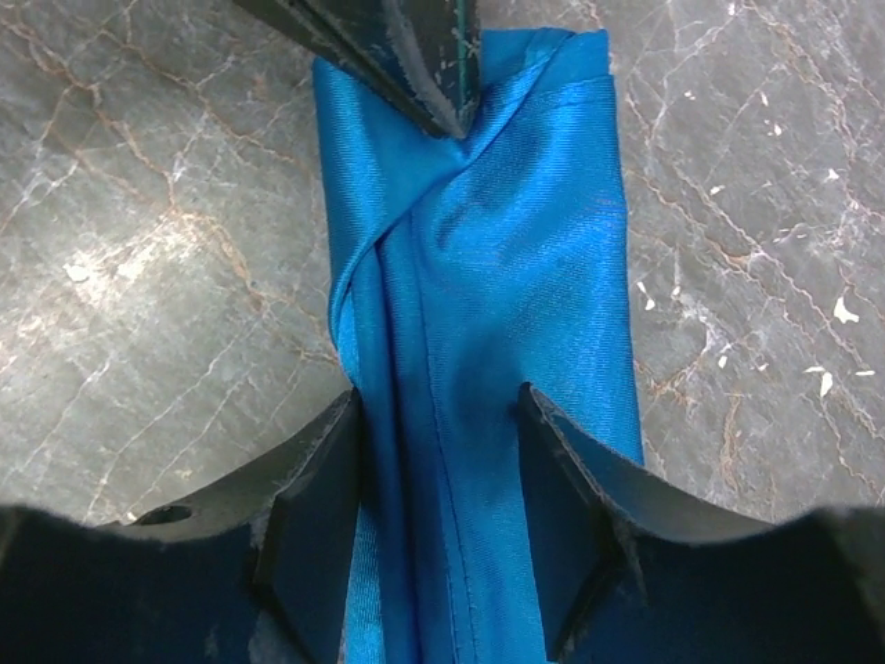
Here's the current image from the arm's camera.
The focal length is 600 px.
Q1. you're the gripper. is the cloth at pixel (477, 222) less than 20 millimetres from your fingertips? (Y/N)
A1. N

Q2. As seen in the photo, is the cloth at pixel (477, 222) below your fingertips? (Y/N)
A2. N

